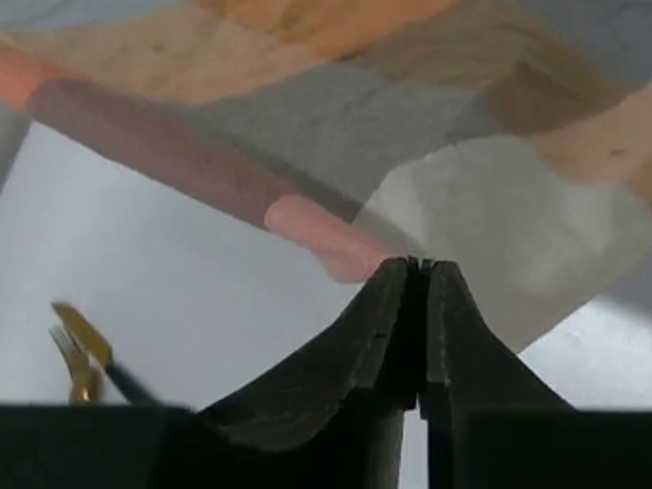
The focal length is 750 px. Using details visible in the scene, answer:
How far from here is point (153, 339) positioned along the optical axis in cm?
65.8

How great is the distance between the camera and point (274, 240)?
58.5 centimetres

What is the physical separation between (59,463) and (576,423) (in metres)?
0.02

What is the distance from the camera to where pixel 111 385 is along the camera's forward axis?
679 mm

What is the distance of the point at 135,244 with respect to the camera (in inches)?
27.58

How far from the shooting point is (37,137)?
859 millimetres

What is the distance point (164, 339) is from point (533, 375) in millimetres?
584

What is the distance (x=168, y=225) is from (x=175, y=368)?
0.411 feet

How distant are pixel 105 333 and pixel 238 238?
0.17m

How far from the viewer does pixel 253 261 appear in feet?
1.95

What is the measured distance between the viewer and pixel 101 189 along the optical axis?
757 mm

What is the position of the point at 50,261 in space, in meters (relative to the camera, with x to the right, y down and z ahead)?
(-0.265, 0.015, 0.785)

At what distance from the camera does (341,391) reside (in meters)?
0.09

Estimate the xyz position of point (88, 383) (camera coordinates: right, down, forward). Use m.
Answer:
(-0.201, 0.118, 0.696)

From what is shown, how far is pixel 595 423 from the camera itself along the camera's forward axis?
0.107 ft

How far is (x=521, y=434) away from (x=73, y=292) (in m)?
0.76

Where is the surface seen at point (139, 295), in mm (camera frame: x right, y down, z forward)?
(-157, 43, 682)
